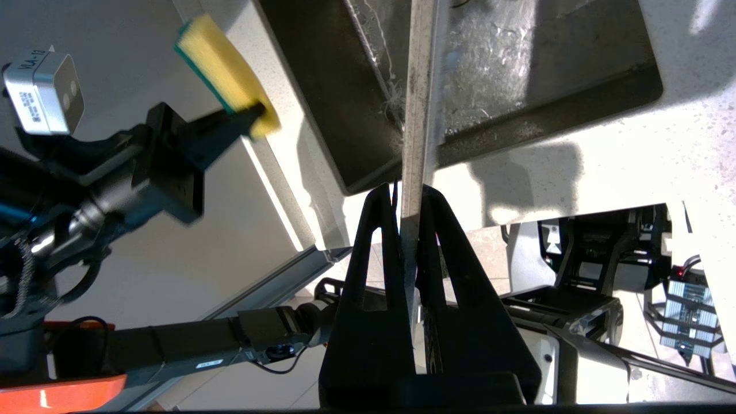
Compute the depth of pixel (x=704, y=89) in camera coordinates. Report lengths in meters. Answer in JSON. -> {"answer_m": 0.334}
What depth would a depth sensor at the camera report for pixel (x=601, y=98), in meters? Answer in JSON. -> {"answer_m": 0.465}
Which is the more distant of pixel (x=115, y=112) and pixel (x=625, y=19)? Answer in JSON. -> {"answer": "pixel (x=115, y=112)"}
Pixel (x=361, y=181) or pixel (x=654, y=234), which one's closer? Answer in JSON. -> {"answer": "pixel (x=361, y=181)"}
